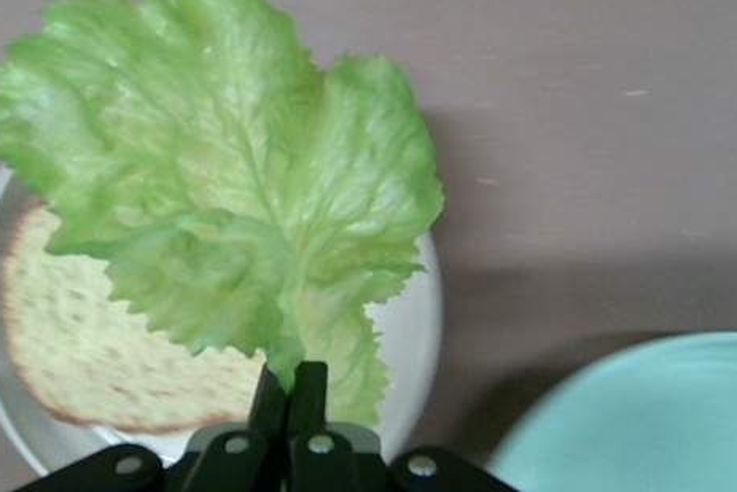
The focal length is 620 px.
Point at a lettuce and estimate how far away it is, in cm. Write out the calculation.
Position in the image: (250, 188)
Endpoints: (5, 56), (413, 270)
Size in pixels = sqrt((413 - 5)**2 + (270 - 56)**2) = 461 px
True size ~ 10.7 cm
Depth = focal length * true size / size in pixels = 620 * 10.7 / 461 = 14.4 cm
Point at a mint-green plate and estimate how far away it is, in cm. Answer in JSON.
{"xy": [690, 445], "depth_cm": 24.0}
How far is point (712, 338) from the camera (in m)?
0.224
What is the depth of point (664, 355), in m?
0.229
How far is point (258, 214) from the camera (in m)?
0.141
